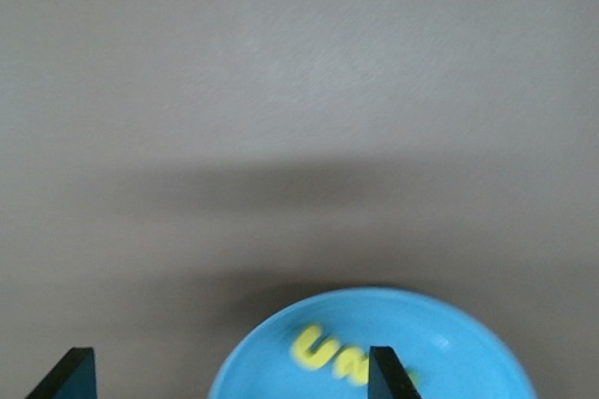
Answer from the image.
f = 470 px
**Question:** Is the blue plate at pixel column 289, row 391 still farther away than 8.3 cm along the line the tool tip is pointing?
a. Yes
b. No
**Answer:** a.

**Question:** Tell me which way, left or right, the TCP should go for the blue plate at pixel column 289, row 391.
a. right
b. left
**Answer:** a.

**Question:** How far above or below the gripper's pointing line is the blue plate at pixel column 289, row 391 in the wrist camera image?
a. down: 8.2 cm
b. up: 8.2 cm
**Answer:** a.

